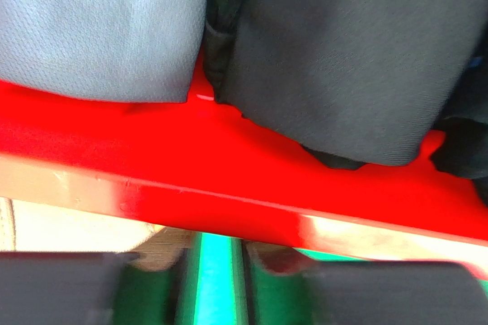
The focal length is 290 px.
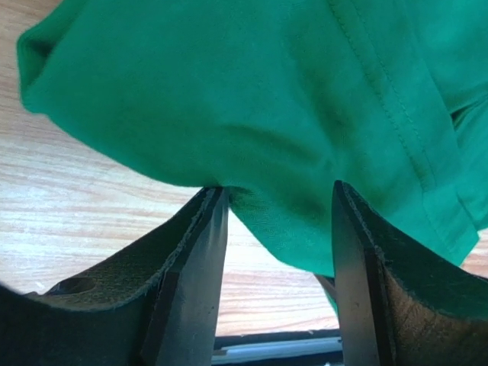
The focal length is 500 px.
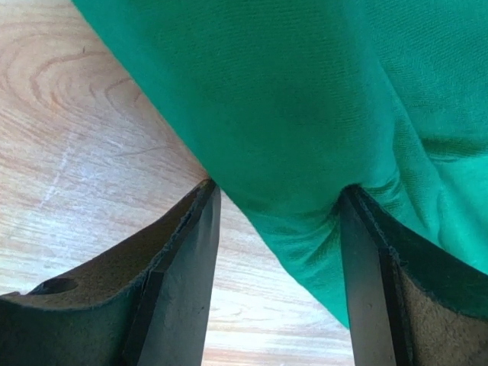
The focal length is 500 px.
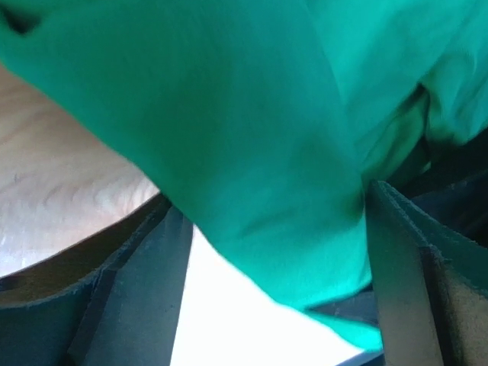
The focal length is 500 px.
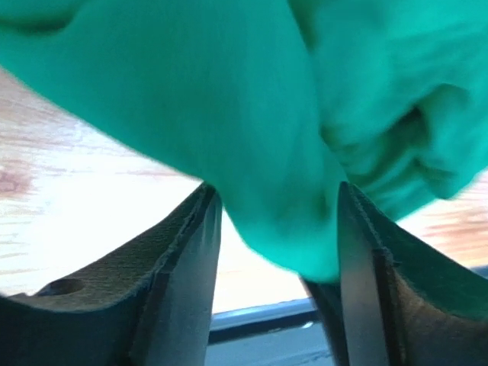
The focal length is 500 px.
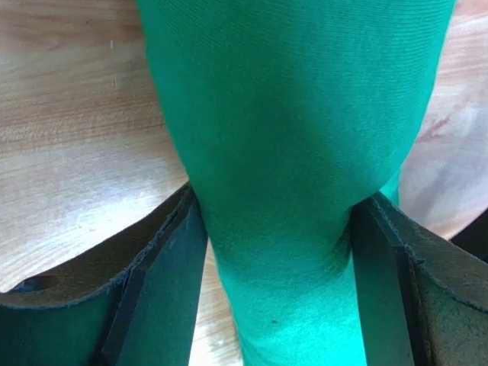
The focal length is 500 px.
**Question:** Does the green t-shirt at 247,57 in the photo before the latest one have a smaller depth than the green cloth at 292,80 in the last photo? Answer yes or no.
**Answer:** No.

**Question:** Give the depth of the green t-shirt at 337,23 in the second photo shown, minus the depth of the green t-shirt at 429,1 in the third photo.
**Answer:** 2.7 cm.

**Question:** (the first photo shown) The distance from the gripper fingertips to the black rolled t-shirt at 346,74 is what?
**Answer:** About 8.9 cm.

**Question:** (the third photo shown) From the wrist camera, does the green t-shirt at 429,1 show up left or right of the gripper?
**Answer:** Right.

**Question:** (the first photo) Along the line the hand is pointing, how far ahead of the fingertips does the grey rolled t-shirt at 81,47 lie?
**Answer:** About 0.6 cm.

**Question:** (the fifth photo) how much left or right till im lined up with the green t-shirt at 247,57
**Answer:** Left 1.0 cm.

